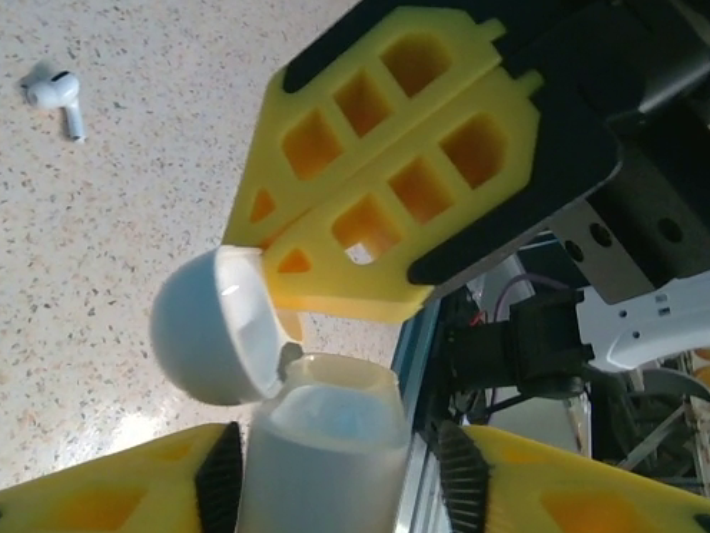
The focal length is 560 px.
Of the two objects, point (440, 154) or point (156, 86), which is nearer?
point (440, 154)

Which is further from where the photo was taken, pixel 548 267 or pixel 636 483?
pixel 548 267

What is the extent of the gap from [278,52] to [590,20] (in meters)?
0.368

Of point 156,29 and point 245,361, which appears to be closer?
point 245,361

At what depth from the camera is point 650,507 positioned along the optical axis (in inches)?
2.64

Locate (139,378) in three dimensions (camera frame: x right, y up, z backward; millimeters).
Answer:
(-104, -54, -266)

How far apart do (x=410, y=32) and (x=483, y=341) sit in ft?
1.490

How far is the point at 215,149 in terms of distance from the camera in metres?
0.341

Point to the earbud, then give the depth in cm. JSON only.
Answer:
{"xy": [59, 101], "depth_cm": 24.6}

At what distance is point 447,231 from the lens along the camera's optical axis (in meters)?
0.094

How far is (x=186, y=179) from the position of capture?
1.039 ft

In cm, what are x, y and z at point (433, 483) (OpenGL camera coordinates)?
(6.6, -18.3, -47.9)

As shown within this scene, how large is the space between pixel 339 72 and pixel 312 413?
60mm

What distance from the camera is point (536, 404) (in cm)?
77.1

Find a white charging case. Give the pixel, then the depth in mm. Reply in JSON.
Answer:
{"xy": [315, 479], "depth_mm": 69}

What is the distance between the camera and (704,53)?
8.8 cm

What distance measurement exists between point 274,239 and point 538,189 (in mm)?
46

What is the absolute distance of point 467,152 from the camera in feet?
0.330

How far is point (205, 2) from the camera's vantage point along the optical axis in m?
0.361
